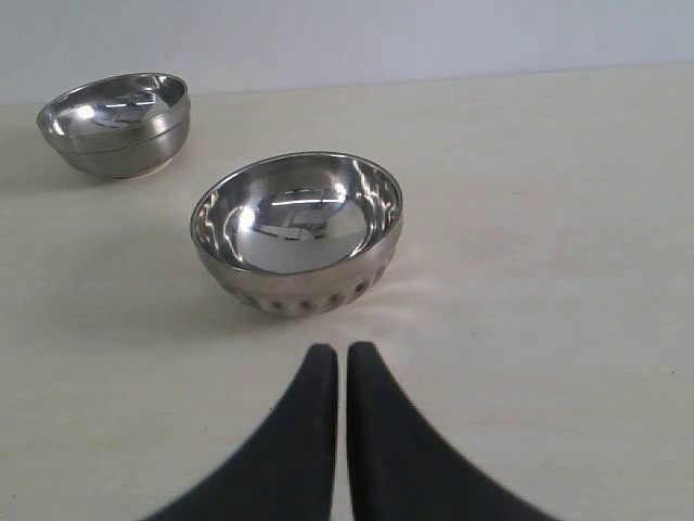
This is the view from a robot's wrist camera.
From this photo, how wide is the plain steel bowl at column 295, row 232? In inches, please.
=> Around 4.9 in
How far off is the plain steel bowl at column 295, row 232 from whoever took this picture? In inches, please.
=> Around 14.3 in
